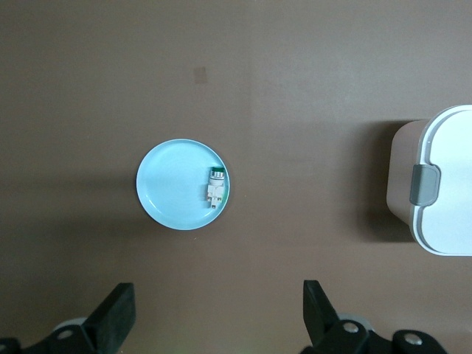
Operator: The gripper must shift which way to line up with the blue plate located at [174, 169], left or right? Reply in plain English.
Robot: Going by the photo, left.
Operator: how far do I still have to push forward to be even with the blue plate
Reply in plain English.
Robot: Around 16.5 inches to go.
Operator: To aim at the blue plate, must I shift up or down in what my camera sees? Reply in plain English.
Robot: Shift up.
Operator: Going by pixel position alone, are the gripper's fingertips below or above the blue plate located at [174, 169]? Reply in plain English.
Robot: In the picture, the gripper's fingertips are below the blue plate located at [174, 169].
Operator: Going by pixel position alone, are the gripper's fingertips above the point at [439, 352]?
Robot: Yes.
